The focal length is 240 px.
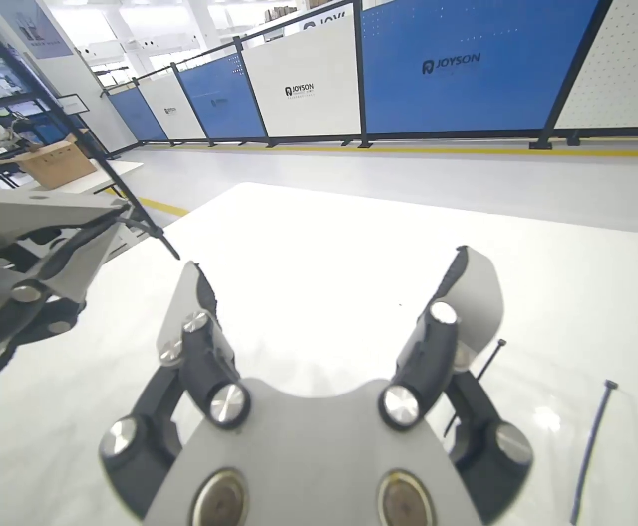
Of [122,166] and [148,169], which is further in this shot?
[148,169]

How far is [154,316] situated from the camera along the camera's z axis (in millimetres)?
334

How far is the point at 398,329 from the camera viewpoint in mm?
253

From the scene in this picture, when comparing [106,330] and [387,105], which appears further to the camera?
[387,105]

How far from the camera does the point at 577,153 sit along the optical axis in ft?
4.858

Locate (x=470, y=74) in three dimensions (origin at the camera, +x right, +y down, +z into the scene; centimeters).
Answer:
(106.9, -128.4, 163.1)

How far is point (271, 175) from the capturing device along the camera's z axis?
2.125 meters

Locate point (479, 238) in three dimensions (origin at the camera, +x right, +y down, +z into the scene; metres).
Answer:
(0.225, -0.019, 0.323)

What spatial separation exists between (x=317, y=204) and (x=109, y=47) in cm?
586.9

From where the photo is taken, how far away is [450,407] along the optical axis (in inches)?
7.58

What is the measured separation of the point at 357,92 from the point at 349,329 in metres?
2.365

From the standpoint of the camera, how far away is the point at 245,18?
459.8 cm

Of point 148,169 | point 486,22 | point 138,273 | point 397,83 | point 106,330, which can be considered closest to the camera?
point 106,330

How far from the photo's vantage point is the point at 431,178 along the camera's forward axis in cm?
159.6

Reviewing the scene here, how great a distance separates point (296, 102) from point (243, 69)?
26.33 inches

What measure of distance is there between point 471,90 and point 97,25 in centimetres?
576.0

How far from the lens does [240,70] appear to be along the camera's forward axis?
2384 mm

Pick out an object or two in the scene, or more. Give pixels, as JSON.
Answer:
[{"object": "spare black tie", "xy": [490, 357]}, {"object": "bluish spare tie", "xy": [593, 437]}]
